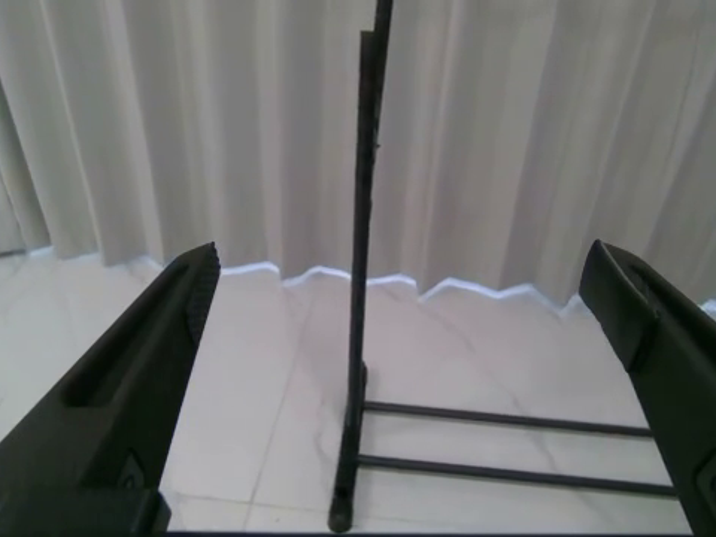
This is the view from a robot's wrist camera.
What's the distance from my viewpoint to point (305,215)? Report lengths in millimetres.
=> 1439 mm
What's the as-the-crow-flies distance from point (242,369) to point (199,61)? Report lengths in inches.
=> 31.3 in
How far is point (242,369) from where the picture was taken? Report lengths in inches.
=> 44.4 in
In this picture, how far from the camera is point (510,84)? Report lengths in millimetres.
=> 1214 mm
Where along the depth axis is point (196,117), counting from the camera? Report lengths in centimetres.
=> 133.6 cm
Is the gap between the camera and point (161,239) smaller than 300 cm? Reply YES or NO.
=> YES
